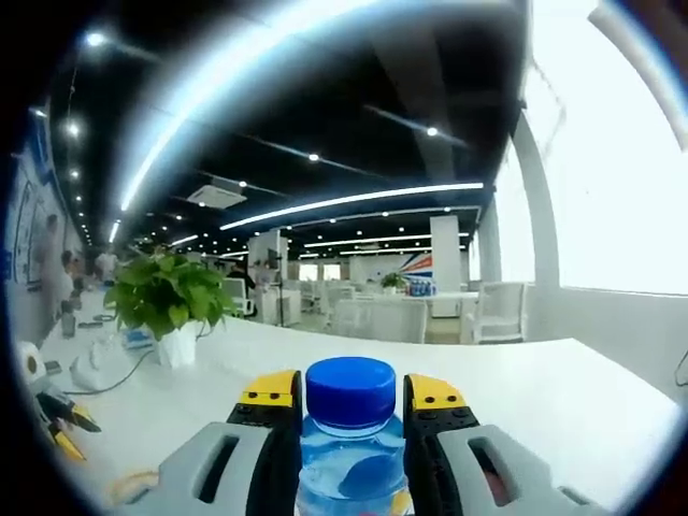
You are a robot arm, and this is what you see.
Input: How do the surface at (423, 249) and the surface at (316, 344) compare, which is closer to the camera?
Output: The surface at (316, 344).
Input: Based on this photo, what's the distance between the surface at (316, 344) and the surface at (510, 399)? A rough figure will do.
Output: 0.7 m.
Input: Is the surface at (204, 414) or is the surface at (234, 254) the farther one from the camera?
Output: The surface at (234, 254).
Input: Tell me if the surface at (358, 240) is beyond 10 m from the camera.
Output: No.
Input: Which is farther from the spot the photo was taken from, the surface at (353, 241) or the surface at (510, 399)?
Output: The surface at (353, 241).
Input: Between the surface at (423, 249) and the surface at (204, 414), how far is it? A rough figure will do.
Output: 5.0 m.
Input: need distance the surface at (353, 241) to the surface at (234, 254)
A rough figure will do.
Output: 3.0 m.
